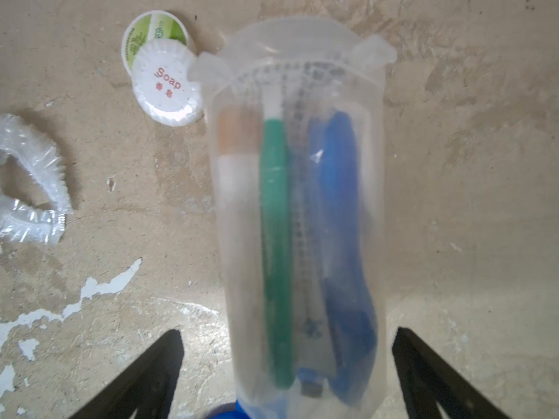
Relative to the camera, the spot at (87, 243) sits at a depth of 171 millimetres.
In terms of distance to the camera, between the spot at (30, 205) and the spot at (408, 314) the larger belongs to the spot at (30, 205).
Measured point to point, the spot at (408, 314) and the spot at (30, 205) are 269 millimetres apart.
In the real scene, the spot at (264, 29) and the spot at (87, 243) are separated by 184 millimetres, point to point.
